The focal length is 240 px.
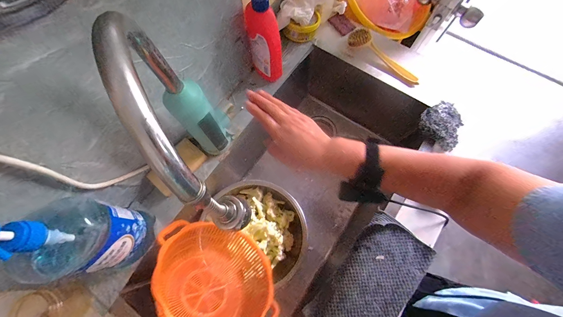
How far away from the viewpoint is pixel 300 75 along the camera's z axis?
73.1 centimetres

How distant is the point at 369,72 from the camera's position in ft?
1.955

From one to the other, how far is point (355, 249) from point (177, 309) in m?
0.347

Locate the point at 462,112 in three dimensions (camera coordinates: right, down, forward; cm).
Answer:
(172.4, -43.8, 228.9)

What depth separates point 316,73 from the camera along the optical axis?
69.7 cm

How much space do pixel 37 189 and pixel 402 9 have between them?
83.9 cm

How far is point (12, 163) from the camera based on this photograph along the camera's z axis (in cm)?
26.7

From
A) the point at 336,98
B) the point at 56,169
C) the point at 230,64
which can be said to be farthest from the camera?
the point at 336,98

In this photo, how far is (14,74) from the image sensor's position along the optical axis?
0.796 ft

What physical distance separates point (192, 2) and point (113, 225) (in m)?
0.359

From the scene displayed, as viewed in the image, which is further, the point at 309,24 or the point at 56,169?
the point at 309,24

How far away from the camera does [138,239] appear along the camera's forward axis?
1.421 ft

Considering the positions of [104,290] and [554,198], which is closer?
[554,198]

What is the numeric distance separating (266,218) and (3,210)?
472 millimetres

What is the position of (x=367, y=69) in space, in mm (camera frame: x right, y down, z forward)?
(214, -221, 598)

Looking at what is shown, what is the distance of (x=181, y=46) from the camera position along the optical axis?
1.276 feet

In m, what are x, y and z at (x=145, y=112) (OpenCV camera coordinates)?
(-0.093, -0.032, 0.164)

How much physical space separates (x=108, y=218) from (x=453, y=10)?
31.94 inches

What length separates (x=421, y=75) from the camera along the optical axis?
2132 millimetres

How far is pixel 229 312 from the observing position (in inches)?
18.50

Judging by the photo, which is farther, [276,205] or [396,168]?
[276,205]

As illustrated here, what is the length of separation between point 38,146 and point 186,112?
0.178 metres

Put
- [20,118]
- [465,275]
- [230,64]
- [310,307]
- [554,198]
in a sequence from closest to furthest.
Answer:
[554,198], [20,118], [310,307], [230,64], [465,275]
